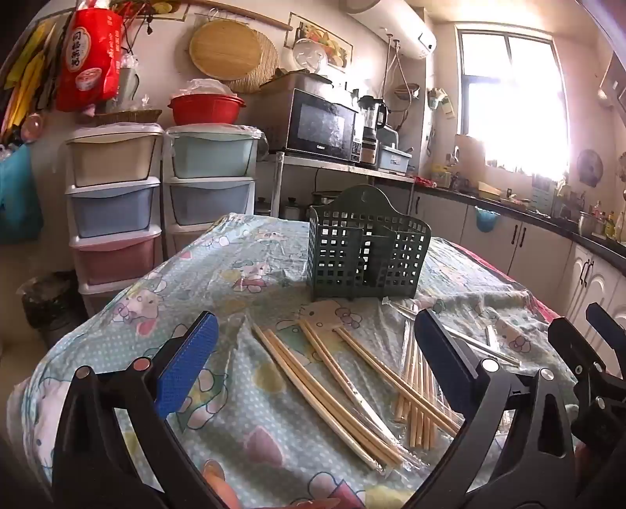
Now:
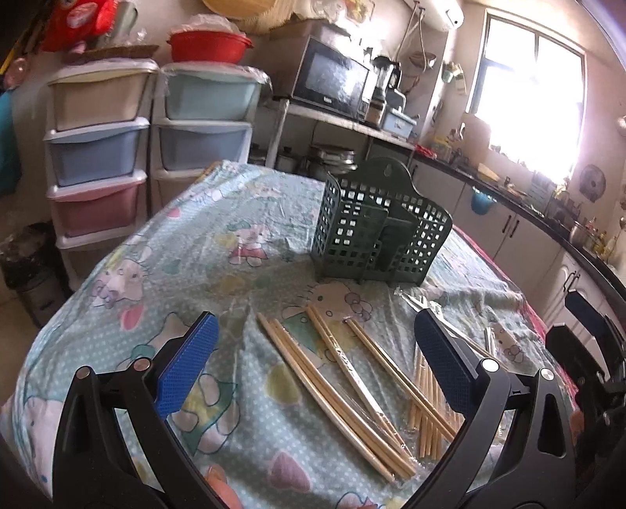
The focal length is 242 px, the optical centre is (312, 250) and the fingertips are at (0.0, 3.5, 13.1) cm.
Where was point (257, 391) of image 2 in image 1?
[245, 380]
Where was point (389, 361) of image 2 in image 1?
[376, 360]
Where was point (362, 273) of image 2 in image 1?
[352, 290]
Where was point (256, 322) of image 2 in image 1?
[251, 330]
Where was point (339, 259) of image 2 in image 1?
[327, 279]
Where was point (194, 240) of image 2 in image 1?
[203, 276]
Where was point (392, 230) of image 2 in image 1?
[376, 249]
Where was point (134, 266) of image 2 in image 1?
[151, 295]
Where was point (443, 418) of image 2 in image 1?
[436, 408]
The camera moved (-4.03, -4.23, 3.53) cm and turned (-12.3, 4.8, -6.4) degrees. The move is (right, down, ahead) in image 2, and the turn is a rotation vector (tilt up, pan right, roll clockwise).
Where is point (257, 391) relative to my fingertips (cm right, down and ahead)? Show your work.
In image 1: (245, 380)
Lens distortion: large, but it has little effect on this depth
Corrected for the turn = (245, 380) rotated by (12.3, -4.8, 6.4) degrees = (218, 313)
Parallax in y = 313 − 391 = -78 px
Pixels from centre = 313 − 250 = 63 px
Depth = (focal length × move down − pixels from centre × move ahead) ÷ parallax = (242 × (-4.23) − 63 × 3.53) ÷ (-78) = (-1023.66 − 222.39) ÷ (-78) = -1246.05 ÷ (-78) = 16.0 cm
Right of the camera ≈ -4.2 cm
Down from the camera ≈ 10.9 cm
Offset = (right, down, depth) − fingertips = (-4.2, 10.9, 16.0) − (0.0, 3.5, 13.1) = (-4.2, 7.4, 2.9) cm
If I closed now, would that point be between the fingertips? no
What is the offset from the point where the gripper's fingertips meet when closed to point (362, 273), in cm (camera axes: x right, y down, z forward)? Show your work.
In image 1: (352, 290)
Lens distortion: small
Corrected for the turn = (352, 290) rotated by (12.3, -4.8, 6.4) degrees = (329, 241)
Parallax in x = 329 − 362 = -33 px
Pixels from centre = 329 − 312 = 17 px
Depth = (focal length × move right − pixels from centre × move ahead) ÷ parallax = (242 × (-4.03) − 17 × 3.53) ÷ (-33) = (-975.26 − 60.01) ÷ (-33) = -1035.27 ÷ (-33) = 31.4 cm
Right of the camera ≈ 6.7 cm
Down from the camera ≈ 3.1 cm
Offset = (right, down, depth) − fingertips = (6.7, 3.1, 31.4) − (0.0, 3.5, 13.1) = (6.7, -0.4, 18.3) cm
If I closed now, would that point be between the fingertips? no
